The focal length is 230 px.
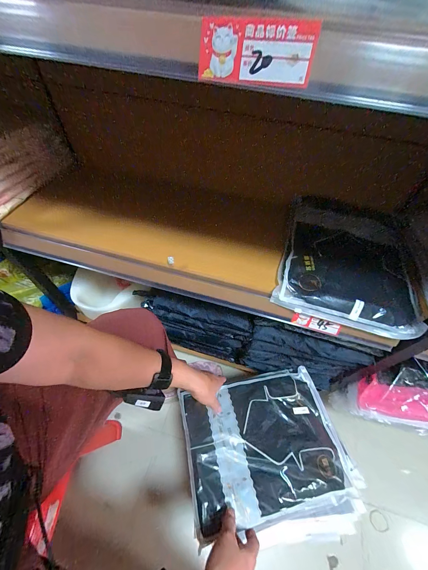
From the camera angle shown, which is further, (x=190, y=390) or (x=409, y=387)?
(x=409, y=387)

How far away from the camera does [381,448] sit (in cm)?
73.5

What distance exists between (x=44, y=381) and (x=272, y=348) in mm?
450

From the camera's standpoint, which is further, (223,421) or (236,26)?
(223,421)

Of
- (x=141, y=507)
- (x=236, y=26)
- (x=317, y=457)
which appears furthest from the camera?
(x=141, y=507)

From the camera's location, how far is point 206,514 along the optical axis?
0.404 metres

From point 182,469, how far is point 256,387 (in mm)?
374

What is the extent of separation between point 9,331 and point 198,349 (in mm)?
600

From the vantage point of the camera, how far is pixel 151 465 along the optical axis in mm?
702

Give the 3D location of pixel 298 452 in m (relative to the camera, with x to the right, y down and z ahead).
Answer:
(0.179, 0.352, 0.491)

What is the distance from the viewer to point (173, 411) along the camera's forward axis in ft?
2.512

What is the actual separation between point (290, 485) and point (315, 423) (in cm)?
14.0

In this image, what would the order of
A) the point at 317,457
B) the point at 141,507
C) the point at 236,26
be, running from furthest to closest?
the point at 141,507, the point at 317,457, the point at 236,26

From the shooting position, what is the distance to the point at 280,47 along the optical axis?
0.577 ft

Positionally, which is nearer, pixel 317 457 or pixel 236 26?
pixel 236 26

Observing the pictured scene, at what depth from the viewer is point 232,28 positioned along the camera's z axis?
0.573 ft

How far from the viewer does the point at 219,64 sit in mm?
187

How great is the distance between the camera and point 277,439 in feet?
1.649

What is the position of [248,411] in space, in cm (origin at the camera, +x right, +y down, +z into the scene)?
(7.9, 28.8, 53.0)

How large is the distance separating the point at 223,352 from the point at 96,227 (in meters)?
0.495

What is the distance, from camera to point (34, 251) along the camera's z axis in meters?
0.528

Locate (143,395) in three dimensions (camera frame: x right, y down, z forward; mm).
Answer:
(-122, 190, 400)

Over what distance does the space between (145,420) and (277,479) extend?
0.465 metres
